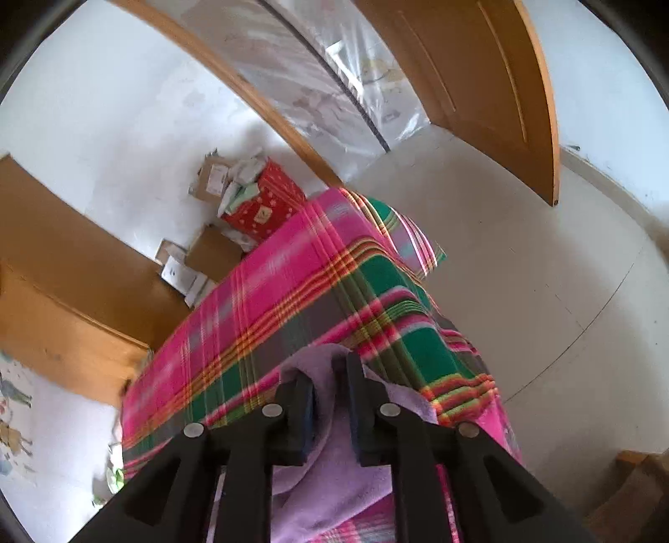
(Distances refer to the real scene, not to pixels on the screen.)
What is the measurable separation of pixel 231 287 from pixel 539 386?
0.814 metres

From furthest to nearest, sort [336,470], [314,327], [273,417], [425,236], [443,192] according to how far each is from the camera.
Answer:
[443,192] → [425,236] → [314,327] → [336,470] → [273,417]

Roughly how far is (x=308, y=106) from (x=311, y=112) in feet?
0.143

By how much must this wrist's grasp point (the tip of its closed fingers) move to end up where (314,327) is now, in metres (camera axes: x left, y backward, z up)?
(0.015, -0.080, 0.008)

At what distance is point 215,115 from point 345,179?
0.908 metres

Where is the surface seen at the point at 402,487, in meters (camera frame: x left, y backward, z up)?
(-0.016, -0.045, -0.045)

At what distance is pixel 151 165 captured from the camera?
0.861 metres

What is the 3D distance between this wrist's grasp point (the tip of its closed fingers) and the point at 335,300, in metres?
0.086

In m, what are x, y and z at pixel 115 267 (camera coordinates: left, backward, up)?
(1.058, -0.913, 0.121)

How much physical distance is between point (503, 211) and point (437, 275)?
41.1 cm

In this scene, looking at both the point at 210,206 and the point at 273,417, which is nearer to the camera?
the point at 273,417

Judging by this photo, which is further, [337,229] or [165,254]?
[165,254]

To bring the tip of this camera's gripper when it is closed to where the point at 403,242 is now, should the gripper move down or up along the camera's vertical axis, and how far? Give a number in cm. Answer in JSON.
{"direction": "up", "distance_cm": 12.1}

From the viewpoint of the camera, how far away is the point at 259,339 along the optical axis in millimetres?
245

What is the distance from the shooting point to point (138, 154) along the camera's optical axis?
0.792m

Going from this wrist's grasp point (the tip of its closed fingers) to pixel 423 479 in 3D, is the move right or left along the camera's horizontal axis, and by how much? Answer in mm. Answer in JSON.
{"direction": "right", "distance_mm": 21}

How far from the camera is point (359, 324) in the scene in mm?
186

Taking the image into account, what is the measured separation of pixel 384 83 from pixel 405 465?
5.619ft

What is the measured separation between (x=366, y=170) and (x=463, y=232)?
831mm

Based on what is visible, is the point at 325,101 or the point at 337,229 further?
the point at 325,101

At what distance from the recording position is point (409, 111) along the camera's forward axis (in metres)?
1.288

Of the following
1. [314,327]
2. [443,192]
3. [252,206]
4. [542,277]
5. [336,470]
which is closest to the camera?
[336,470]

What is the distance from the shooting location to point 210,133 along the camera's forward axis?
879mm

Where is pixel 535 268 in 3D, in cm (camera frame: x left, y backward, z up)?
(-70.5, -67.5, 8.4)

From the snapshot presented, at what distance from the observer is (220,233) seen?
43.77 inches

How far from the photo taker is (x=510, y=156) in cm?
80.1

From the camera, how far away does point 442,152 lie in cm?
117.5
